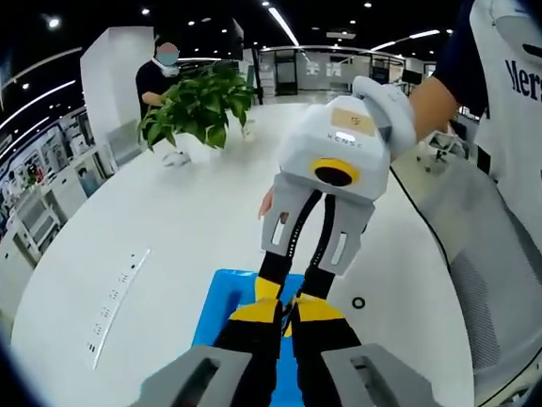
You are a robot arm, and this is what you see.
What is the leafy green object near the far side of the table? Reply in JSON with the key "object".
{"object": "potted plant"}
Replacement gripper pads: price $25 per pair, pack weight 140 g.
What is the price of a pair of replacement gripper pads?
$25
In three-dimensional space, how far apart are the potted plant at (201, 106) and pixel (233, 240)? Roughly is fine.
Approximately 0.38 metres
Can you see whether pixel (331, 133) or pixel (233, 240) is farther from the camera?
Pixel (233, 240)
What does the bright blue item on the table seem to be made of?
Plastic
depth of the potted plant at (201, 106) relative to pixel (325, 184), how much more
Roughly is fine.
Approximately 0.36 metres
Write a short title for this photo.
Two grippers over a white table
